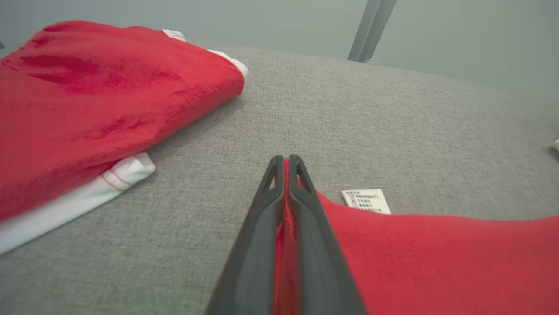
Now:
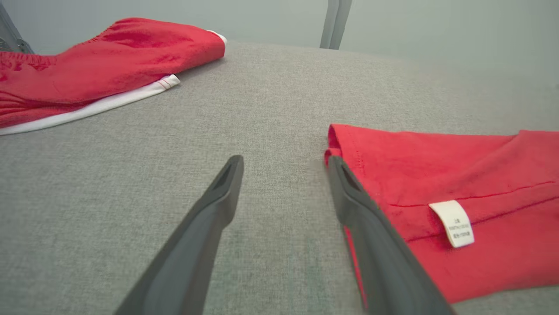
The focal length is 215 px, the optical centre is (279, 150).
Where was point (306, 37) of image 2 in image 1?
[335, 37]
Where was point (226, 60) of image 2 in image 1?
[244, 100]
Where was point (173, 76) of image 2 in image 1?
[136, 163]
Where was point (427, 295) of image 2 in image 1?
on the gripper
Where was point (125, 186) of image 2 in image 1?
out of view
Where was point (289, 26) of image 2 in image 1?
[315, 21]
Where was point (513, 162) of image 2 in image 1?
out of view
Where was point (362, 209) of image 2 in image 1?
on the gripper
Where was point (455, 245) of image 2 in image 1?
out of view
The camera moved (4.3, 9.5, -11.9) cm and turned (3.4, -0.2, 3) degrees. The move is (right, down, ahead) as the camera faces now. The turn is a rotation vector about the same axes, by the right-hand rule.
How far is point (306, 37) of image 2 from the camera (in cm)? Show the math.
Match in image 1: (335, 37)
Lens distortion: small
With the camera's turn undone = (335, 37) rotated by (-3.4, 0.2, -3) degrees = (329, 50)
Parallax in x = 329 - 306 = 23 px
Pixels from centre = 329 - 279 = 50 px
Depth = (focal length × move right - pixels from centre × move ahead) / parallax = (215 × 4.3 - 50 × (-11.9)) / 23 = (924.5 - (-595)) / 23 = 1519.5 / 23 = 66.1 cm
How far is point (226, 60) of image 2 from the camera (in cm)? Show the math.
Match in image 1: (244, 100)
Lens distortion: small
With the camera's turn undone = (244, 100) rotated by (-3.4, 0.2, -3) degrees = (243, 115)
Parallax in y = 115 - 60 = 55 px
Pixels from centre = 115 - 150 = -35 px
Depth = (focal length × move down - pixels from centre × move ahead) / parallax = (215 × 9.5 - (-35) × (-11.9)) / 55 = (2042.5 - 416.5) / 55 = 1626 / 55 = 29.6 cm
